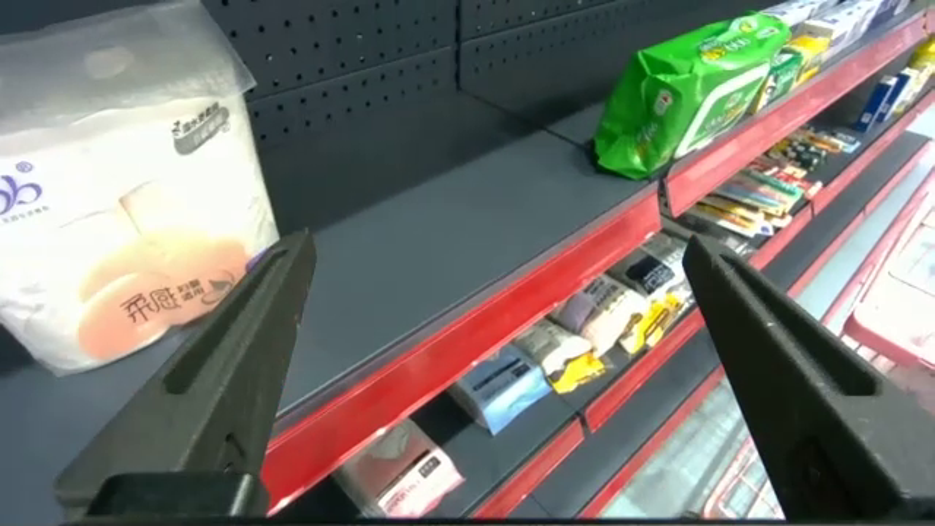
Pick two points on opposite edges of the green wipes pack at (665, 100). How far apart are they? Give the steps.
Physical size ≈ 21.7 cm
Endpoints: (593, 143), (789, 29)
Apparent size = √((789 − 593)² + (143 − 29)²) = 227 px
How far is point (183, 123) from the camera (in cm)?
26.4
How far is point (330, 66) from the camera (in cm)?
51.7
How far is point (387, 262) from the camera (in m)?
0.384
